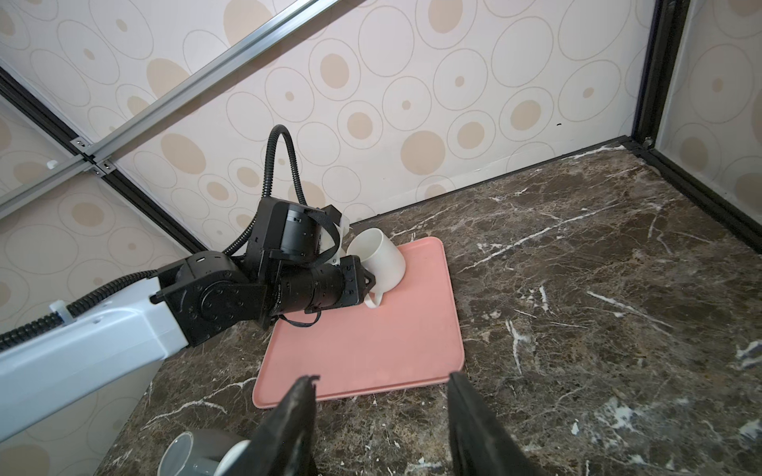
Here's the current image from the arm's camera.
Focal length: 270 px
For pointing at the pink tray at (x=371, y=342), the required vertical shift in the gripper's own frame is down.
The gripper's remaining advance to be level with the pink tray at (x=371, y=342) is 26.7 cm.
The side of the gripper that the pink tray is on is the left.
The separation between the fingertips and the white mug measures 38.9 cm.
